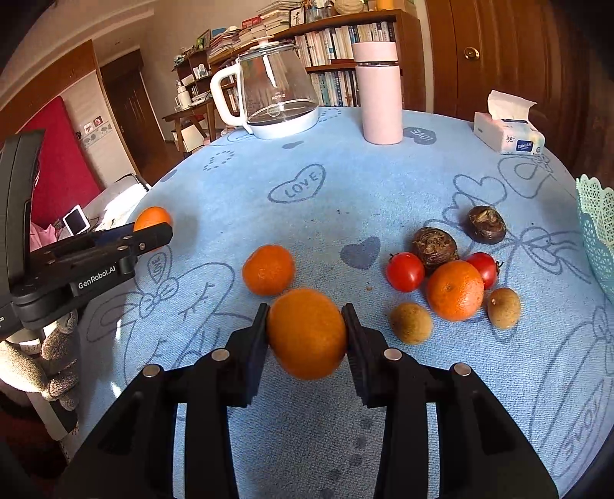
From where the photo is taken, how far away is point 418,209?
0.21m

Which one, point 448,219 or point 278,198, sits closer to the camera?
point 448,219

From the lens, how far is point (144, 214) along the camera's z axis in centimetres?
17.1

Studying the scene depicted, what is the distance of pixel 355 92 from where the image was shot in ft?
3.27

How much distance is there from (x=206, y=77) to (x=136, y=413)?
260.1 cm

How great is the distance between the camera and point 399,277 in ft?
0.49

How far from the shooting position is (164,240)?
0.17 meters

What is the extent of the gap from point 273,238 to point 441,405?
192 mm

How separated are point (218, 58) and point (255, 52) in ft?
5.35

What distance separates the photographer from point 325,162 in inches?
11.79

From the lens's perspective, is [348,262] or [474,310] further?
[348,262]

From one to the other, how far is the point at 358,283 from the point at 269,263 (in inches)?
2.61

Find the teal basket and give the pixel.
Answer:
(597,215)

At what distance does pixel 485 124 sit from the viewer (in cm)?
27.4

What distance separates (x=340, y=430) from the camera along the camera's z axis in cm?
10.2

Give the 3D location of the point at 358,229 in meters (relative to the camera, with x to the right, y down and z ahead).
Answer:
(0.049, -0.020, 0.209)

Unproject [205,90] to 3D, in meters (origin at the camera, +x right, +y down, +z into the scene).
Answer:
(-1.036, -1.690, 1.892)

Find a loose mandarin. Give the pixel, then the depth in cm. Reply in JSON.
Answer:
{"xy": [269, 270], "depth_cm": 16.0}

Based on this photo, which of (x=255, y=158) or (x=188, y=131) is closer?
(x=255, y=158)
